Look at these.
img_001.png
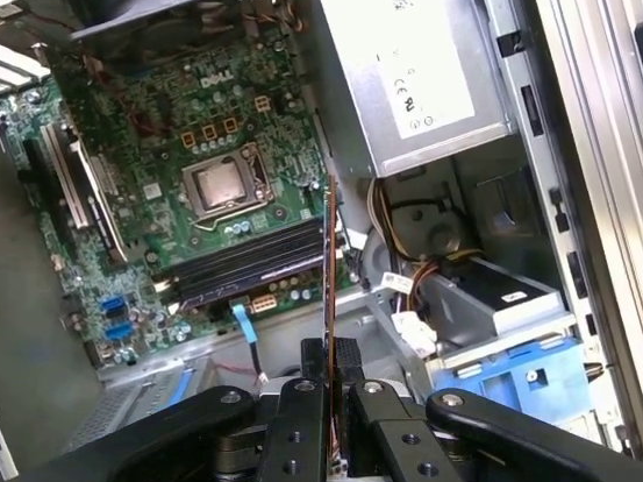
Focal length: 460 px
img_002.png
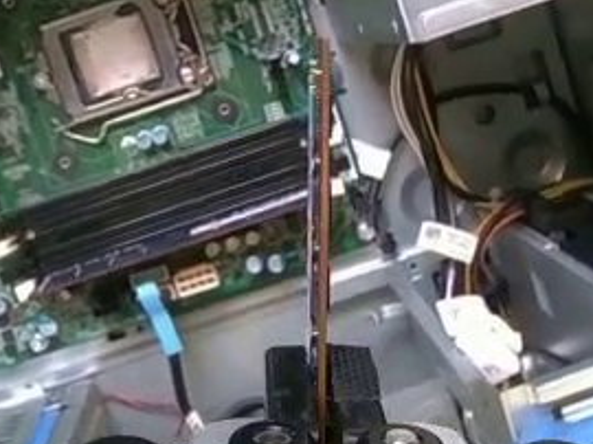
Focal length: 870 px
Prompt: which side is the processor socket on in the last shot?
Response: Left.

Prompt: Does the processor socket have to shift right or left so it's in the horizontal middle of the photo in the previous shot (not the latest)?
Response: Right.

